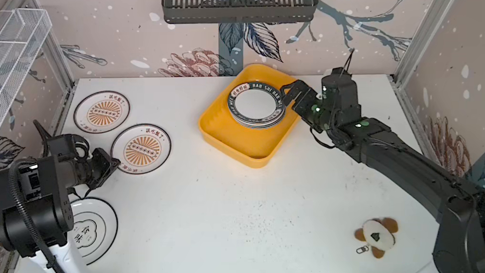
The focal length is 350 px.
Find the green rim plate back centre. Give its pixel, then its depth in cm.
(250, 124), 105.1 cm
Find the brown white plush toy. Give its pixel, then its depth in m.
(378, 234), 0.845 m
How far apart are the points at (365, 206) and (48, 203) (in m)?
0.775
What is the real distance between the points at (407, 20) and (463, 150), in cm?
42.1
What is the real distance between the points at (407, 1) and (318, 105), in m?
0.544
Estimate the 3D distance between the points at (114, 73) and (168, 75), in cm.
19.3
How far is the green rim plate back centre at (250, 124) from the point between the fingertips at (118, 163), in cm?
40.4
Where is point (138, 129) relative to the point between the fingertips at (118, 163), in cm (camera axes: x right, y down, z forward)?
4.2, -9.5, 7.2
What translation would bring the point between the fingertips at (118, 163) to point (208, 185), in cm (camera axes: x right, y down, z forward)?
26.3, 5.5, -4.2
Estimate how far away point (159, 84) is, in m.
1.248
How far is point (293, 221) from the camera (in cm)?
90.2
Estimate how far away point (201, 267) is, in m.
0.827
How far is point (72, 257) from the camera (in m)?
0.560
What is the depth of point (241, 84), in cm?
115.0
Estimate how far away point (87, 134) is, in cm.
107.0
